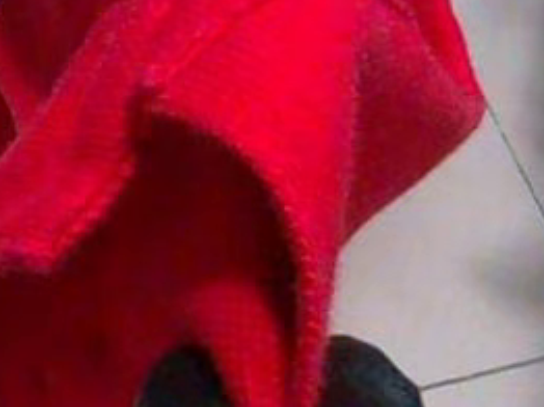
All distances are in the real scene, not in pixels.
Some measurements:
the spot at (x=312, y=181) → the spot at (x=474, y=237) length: 89 centimetres
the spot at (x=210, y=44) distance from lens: 8 centimetres
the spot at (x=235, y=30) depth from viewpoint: 8 centimetres
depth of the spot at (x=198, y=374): 7 centimetres
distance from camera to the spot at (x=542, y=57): 110 centimetres
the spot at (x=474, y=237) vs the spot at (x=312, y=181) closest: the spot at (x=312, y=181)
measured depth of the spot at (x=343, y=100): 8 centimetres
